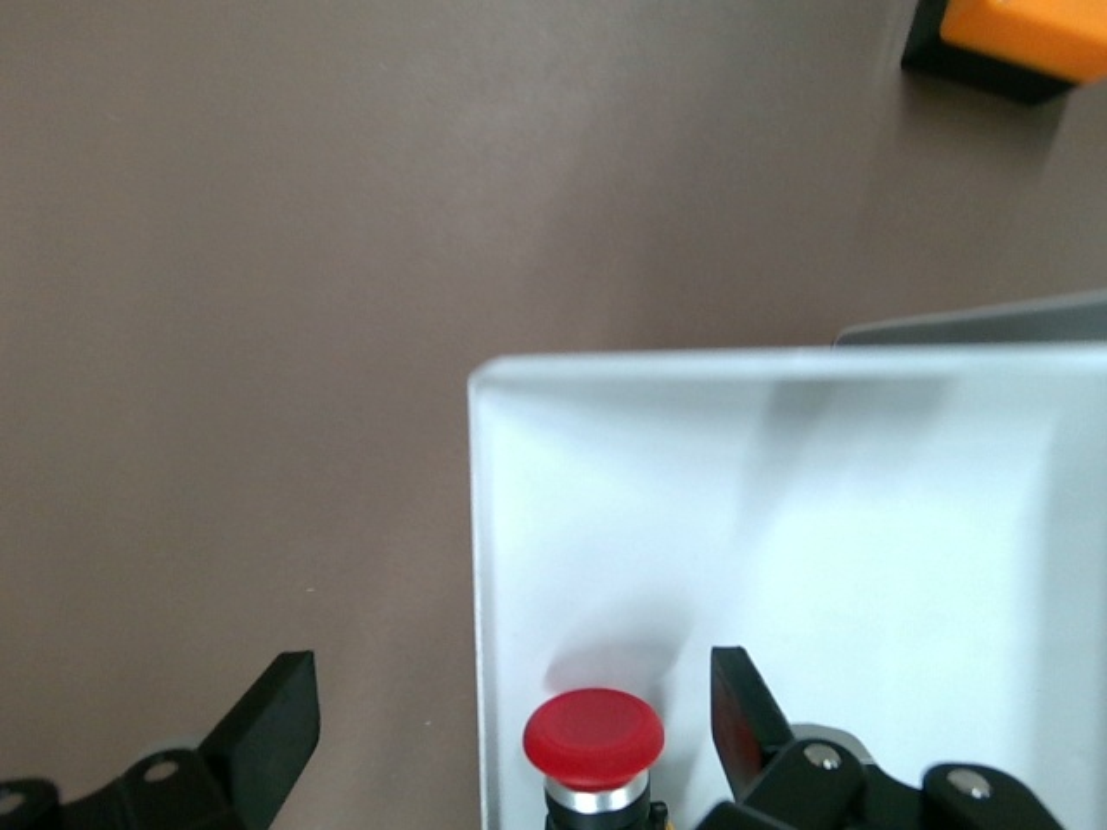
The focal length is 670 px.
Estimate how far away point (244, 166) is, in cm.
32.5
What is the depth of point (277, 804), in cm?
12.8
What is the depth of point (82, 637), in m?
0.346
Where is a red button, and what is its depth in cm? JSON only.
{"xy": [590, 739], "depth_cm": 17.6}
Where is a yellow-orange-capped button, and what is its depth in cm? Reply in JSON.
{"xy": [1055, 38], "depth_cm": 27.9}
